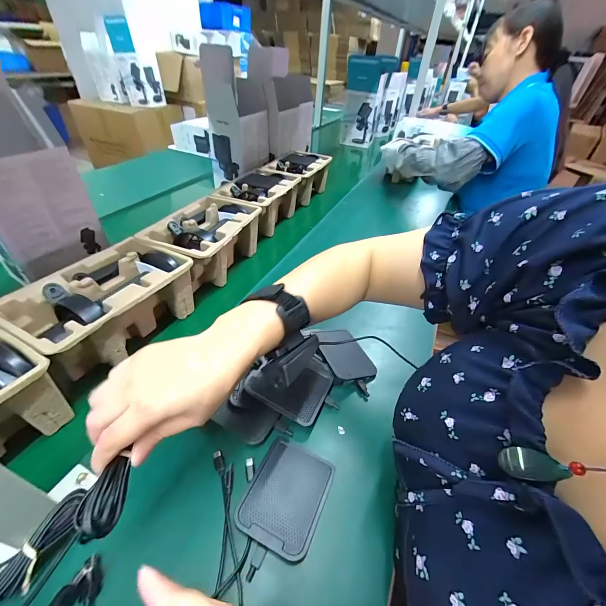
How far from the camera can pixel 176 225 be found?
56.5 cm

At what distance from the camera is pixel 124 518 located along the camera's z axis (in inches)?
11.52

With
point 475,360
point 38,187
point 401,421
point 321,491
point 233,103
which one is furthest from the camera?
point 233,103

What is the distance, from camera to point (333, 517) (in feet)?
1.01

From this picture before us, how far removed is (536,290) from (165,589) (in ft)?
1.01

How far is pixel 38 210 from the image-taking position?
1.638 ft

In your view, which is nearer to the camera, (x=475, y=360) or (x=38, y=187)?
(x=475, y=360)

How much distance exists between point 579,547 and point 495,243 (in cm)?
19.0

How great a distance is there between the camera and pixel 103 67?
171.0cm

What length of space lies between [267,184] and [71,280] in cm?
48.3

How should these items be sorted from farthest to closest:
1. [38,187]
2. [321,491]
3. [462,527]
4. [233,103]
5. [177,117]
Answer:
[177,117] > [233,103] > [38,187] > [321,491] > [462,527]

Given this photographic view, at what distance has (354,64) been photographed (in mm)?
1345

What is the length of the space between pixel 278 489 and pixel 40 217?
580 mm

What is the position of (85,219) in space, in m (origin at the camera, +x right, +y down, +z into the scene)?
(-0.418, -0.161, 0.563)

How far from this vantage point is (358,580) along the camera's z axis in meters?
0.27

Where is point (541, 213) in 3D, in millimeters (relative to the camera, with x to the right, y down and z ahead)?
(177, -67, 217)

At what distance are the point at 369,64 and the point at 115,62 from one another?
1.48 m

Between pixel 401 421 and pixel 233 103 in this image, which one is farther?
pixel 233 103

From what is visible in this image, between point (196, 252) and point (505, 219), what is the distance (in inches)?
16.72

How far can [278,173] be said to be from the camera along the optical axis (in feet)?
2.69

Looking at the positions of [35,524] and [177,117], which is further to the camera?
[177,117]

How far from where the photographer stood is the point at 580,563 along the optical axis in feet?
0.42

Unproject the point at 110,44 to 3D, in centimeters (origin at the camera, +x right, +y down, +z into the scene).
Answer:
(-106.1, -142.8, 161.9)
